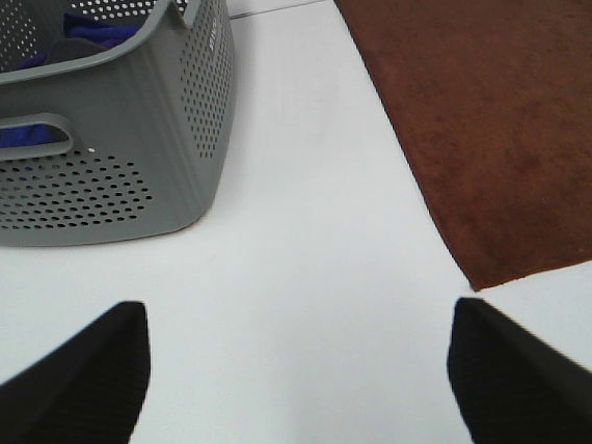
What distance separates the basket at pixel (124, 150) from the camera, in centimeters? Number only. 37.6
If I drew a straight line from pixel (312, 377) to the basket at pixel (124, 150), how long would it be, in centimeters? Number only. 21.4
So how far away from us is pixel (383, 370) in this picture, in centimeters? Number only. 37.4
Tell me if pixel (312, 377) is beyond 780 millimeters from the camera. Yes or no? no
